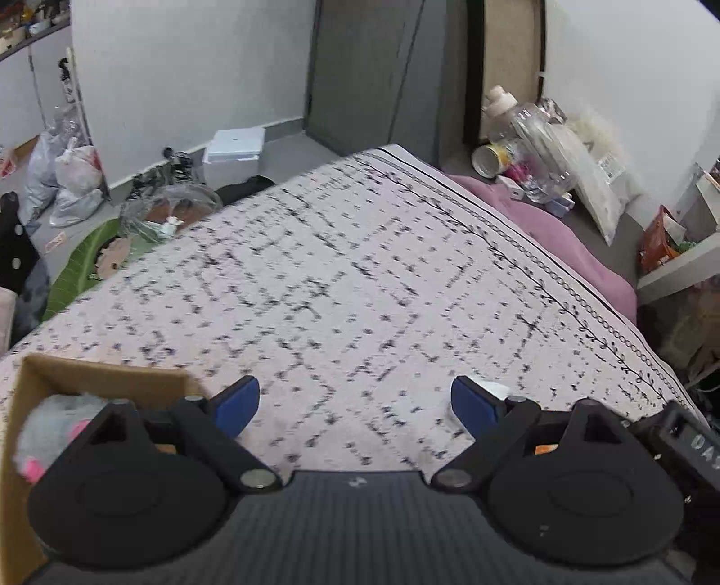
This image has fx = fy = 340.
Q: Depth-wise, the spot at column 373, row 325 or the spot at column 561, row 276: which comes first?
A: The spot at column 373, row 325.
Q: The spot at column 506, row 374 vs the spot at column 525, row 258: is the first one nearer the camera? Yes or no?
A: Yes.
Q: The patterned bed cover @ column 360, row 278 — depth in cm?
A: 32.3 centimeters.
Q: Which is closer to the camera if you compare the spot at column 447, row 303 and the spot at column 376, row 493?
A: The spot at column 376, row 493.
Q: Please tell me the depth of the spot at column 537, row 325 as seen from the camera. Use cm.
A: 31.8 centimeters.
